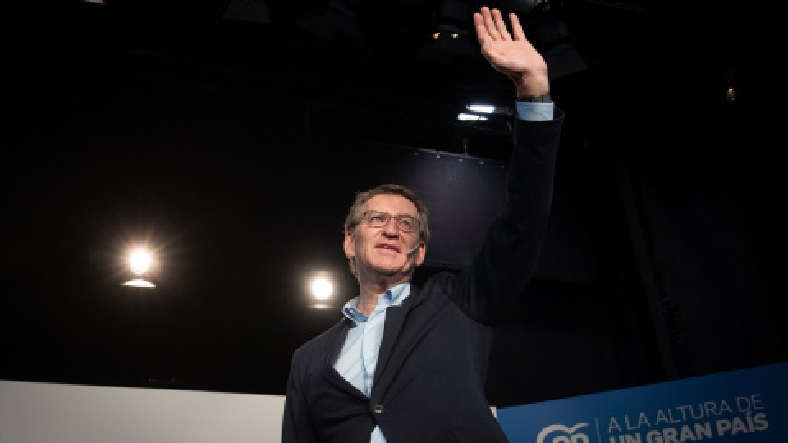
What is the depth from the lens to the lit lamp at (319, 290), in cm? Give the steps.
Edge pixels: (320, 270), (320, 309)
Real size parallel to the image plane ≈ 29.5 cm
Size in pixels = 309 − 270 = 39 px
Focal length ≈ 570 px
Distance = focal length × real size / size in pixels = 570 × 29.5 / 39 = 431.2 cm
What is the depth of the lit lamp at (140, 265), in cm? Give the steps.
Edge pixels: (139, 247), (139, 288)
Real size parallel to the image plane ≈ 27.1 cm
Size in pixels = 288 − 247 = 41 px
Distance = focal length × real size / size in pixels = 570 × 27.1 / 41 = 376.8 cm
